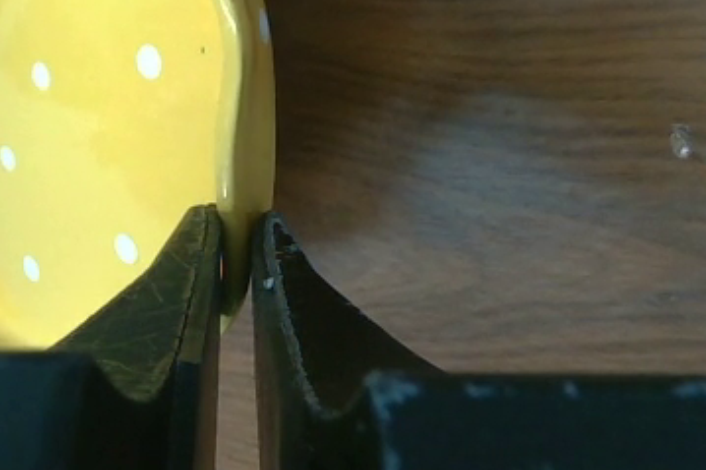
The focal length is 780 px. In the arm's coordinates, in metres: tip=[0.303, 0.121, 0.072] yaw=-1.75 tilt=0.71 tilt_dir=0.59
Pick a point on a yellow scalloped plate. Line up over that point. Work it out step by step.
Yellow scalloped plate: at (28, 0)
Going straight down, the gripper lands at: (361, 122)
Error right in the picture ~ -0.079 m
Error up in the picture ~ 0.029 m
Picture right, in the arm's axes = (cos(yaw), sin(yaw)) = (cos(-1.75), sin(-1.75)) = (-0.178, -0.984)
Picture up, in the arm's axes = (-sin(yaw), cos(yaw)) = (0.984, -0.178)
Move = error right * picture right + error up * picture up = -0.079 * (-0.178, -0.984) + 0.029 * (0.984, -0.178) = (0.043, 0.073) m
New position = tip + move = (0.303, 0.121) + (0.043, 0.073) = (0.346, 0.194) m
Length of the move = sqrt(0.043**2 + 0.073**2) = 0.085 m
Lined up before moving (within 0.02 m)? 0.085 >= 0.02, so no
